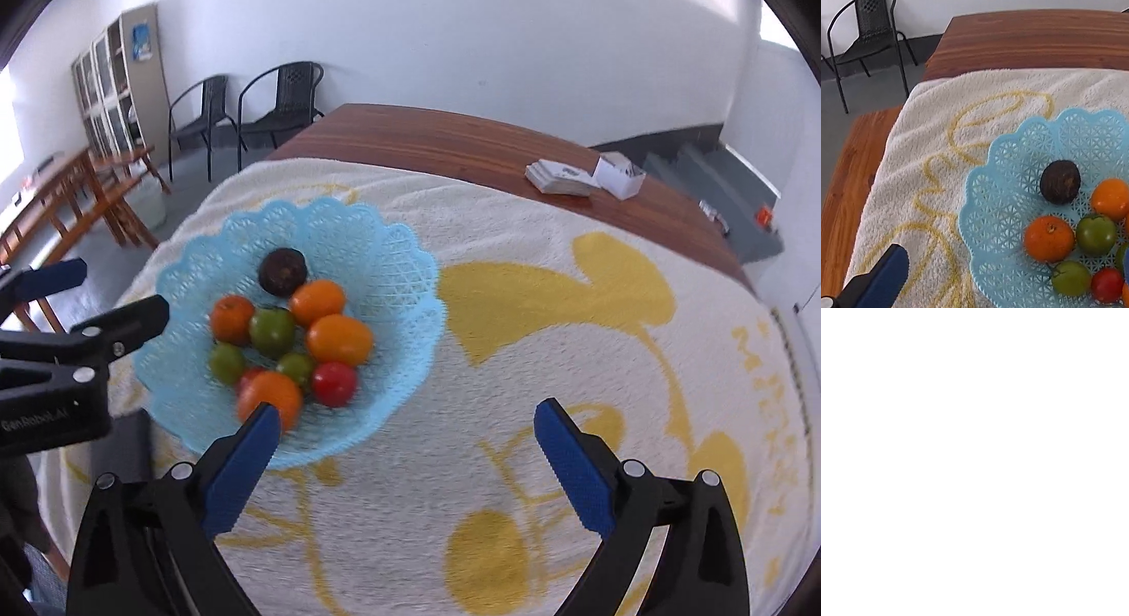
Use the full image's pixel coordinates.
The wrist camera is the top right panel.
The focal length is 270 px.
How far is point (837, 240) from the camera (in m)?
0.562
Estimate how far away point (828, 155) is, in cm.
141.6
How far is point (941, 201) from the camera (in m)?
0.260
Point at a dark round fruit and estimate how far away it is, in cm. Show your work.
Location: (1060, 181)
Edge pixels: (1053, 204), (1066, 159)
Apparent size = √((1066 - 1053)² + (204 - 159)²) = 47 px
Real size ≈ 4.1 cm
Distance = focal length · real size / apparent size = 270 · 4.1 / 47 = 23.6 cm
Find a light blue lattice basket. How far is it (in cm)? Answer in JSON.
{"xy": [1008, 165], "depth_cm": 23.6}
